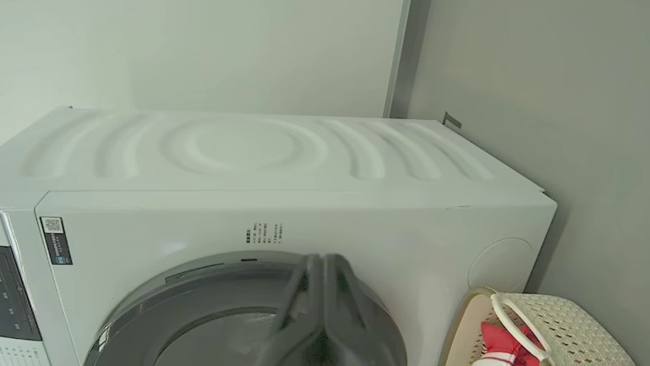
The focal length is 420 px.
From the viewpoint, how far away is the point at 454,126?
1.014m

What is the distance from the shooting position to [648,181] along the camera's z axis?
0.517 meters

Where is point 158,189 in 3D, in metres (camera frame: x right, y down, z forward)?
(-0.213, 0.009, 0.529)

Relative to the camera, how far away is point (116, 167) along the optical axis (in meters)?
0.583

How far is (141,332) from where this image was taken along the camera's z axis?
51.6cm

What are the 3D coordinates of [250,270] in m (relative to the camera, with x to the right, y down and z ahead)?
(-0.095, 0.111, 0.513)

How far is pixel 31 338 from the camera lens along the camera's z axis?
53.6 cm

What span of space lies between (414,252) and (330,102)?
65.7cm

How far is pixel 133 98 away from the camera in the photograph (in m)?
1.057

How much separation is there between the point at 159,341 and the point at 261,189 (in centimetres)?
25.7

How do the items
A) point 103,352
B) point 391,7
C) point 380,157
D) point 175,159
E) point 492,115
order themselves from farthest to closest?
point 391,7, point 492,115, point 380,157, point 175,159, point 103,352

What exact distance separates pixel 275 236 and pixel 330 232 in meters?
0.072

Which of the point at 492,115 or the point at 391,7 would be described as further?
the point at 391,7

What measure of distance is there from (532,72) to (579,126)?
16.3cm

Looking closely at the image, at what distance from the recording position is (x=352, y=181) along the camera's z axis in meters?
0.640

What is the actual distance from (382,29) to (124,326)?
917mm

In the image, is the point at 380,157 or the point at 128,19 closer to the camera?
the point at 380,157

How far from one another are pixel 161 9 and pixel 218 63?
16.4cm

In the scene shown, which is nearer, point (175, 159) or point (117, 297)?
point (117, 297)

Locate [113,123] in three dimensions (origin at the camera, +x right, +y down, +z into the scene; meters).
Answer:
(-0.384, -0.107, 0.769)

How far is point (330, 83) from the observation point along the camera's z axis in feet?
3.727

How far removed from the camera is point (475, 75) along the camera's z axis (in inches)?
37.41

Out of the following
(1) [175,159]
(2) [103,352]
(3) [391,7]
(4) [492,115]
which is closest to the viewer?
(2) [103,352]
